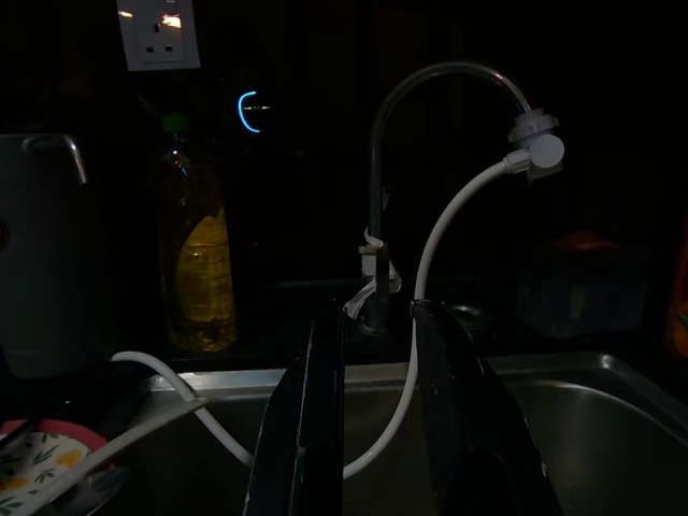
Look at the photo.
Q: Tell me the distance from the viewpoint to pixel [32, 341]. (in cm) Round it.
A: 42 centimeters.
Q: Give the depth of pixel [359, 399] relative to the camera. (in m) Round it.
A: Estimated at 0.47 meters.
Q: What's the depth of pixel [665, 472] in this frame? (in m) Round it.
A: Somewhere near 0.39 meters.
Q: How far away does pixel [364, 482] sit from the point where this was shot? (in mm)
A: About 466 millimeters.
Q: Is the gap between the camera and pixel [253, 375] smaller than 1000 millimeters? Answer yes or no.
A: Yes.
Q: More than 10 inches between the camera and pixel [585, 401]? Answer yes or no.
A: Yes.
